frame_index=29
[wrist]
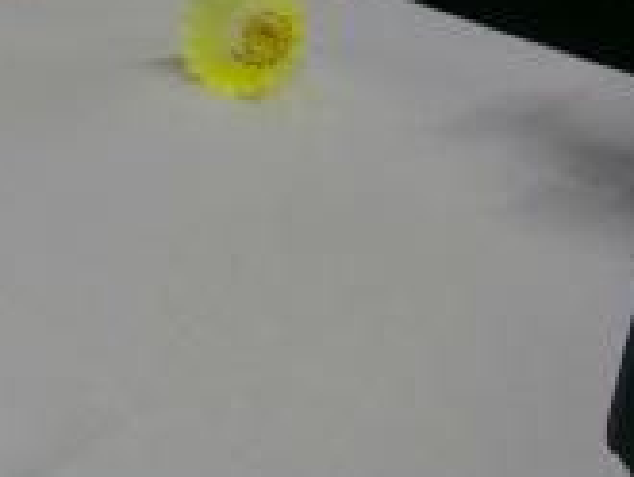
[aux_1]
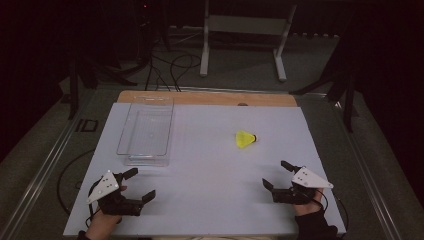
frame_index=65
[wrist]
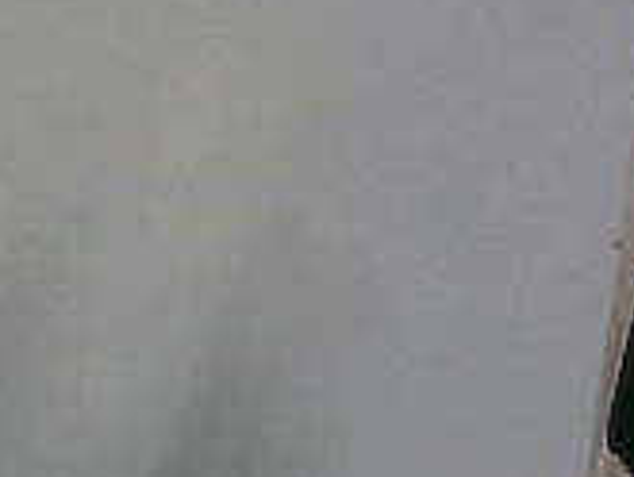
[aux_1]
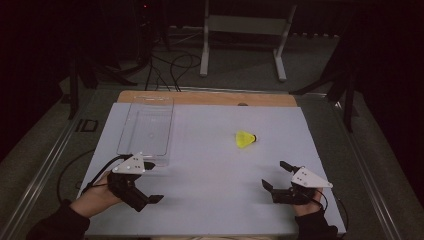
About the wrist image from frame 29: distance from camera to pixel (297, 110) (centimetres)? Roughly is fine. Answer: 42 cm
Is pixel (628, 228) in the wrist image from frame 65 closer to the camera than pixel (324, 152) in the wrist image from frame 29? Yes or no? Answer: yes
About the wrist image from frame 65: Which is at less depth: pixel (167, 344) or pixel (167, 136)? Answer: pixel (167, 344)
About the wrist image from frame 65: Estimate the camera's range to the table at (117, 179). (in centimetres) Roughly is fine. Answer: 25 cm
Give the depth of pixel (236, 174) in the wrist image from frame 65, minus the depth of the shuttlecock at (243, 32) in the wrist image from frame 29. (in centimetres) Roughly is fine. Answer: -17 cm
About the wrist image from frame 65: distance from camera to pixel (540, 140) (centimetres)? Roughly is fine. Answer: 29 cm
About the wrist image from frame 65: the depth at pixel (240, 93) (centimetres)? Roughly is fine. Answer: 27 cm
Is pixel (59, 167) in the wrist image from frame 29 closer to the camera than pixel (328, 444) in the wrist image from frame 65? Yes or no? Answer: no
